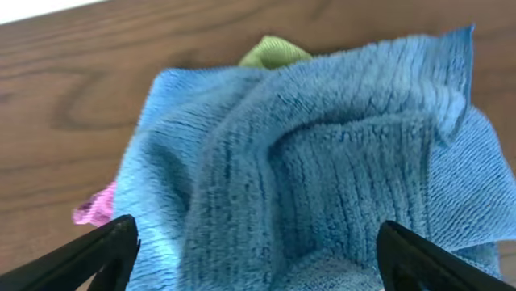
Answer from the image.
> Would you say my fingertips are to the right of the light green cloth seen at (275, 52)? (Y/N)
N
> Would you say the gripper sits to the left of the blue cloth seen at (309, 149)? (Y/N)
Y
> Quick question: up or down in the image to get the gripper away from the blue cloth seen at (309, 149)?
down
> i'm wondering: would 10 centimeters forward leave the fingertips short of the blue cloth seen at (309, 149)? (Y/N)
N
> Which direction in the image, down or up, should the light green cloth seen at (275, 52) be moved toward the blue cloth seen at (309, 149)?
down
